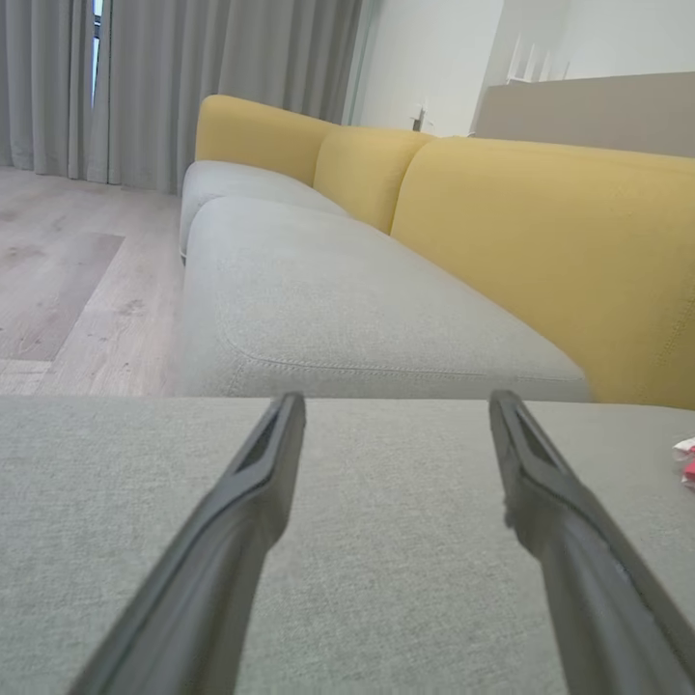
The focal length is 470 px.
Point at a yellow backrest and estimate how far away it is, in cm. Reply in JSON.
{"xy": [653, 254], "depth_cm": 69.9}
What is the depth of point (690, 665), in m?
0.058
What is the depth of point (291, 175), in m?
2.525
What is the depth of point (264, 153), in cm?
246.2
